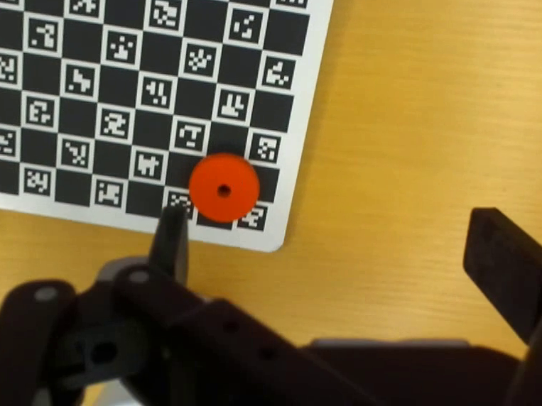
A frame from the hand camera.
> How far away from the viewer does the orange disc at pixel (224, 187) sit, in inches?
11 inches
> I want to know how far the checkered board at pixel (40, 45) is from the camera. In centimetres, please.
26 centimetres
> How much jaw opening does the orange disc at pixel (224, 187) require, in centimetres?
4 centimetres
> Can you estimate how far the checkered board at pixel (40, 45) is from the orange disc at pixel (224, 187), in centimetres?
12 centimetres
